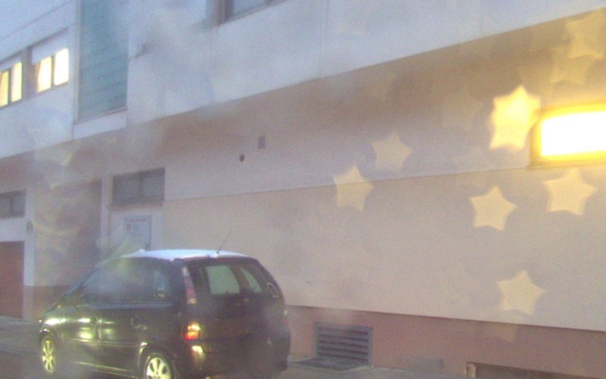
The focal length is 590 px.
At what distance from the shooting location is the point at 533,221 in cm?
691

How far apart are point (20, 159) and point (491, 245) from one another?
1263 centimetres

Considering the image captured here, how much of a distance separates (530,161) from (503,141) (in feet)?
1.42

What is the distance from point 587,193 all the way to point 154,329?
16.3 ft

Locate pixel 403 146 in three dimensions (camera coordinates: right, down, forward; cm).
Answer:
(142, -58, 834)

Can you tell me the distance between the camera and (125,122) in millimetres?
11662

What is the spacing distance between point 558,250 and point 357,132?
340cm

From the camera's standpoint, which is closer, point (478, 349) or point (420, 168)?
point (478, 349)

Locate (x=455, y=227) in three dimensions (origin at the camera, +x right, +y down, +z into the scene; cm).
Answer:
(199, 48, 759)

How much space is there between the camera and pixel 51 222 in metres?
16.2

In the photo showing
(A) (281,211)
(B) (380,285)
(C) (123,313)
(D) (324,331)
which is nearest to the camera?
(C) (123,313)

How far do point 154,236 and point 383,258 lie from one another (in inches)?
229

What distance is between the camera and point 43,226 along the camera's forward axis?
16060 mm

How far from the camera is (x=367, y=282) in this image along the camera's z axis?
27.7ft

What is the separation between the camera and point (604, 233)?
20.9ft

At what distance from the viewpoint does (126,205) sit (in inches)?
519

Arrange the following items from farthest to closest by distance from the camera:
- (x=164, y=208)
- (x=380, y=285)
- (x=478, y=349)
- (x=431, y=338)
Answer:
(x=164, y=208), (x=380, y=285), (x=431, y=338), (x=478, y=349)

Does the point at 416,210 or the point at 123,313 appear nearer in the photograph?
the point at 123,313

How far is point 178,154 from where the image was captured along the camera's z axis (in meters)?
11.9

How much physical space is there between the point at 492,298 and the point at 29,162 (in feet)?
42.6

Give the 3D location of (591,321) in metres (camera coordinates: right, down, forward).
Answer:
(3.21, 1.41, 6.35)

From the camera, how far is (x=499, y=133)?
735cm
